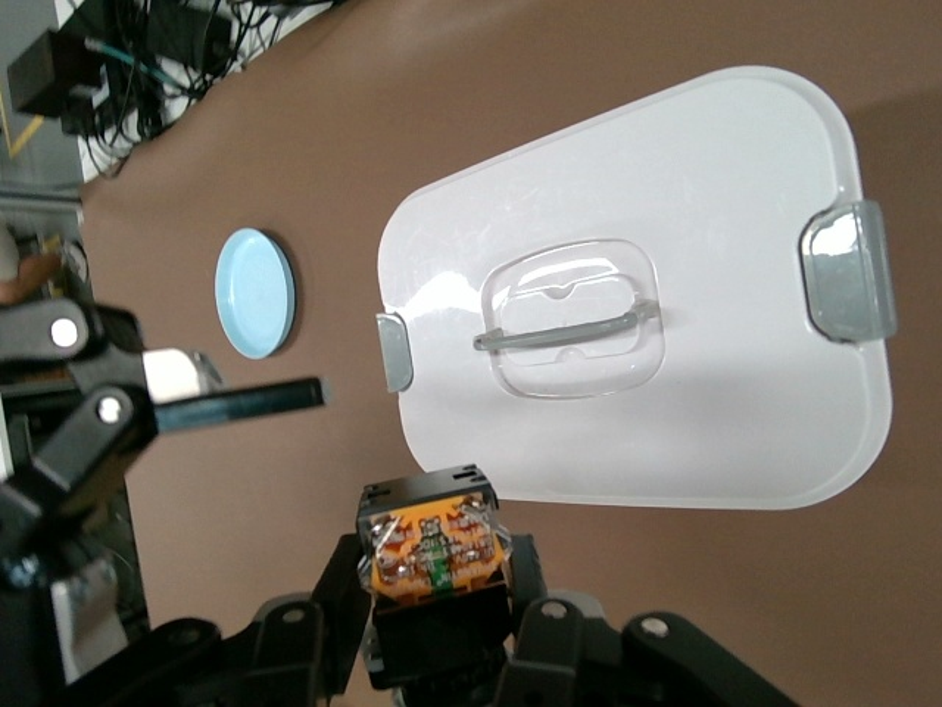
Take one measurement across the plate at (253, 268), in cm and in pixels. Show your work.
True span ≈ 18.7 cm
Edge pixels: (255, 230), (255, 358)
Apparent span = 358 - 230 = 128 px
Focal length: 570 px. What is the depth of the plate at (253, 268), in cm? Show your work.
Depth = focal length * true span / apparent span = 570 * 18.7 / 128 = 83.3 cm
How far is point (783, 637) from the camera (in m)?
0.452
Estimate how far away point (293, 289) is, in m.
0.786
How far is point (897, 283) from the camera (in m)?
0.384
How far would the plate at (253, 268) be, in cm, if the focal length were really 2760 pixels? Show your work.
Depth = focal length * true span / apparent span = 2760 * 18.7 / 128 = 403.2 cm
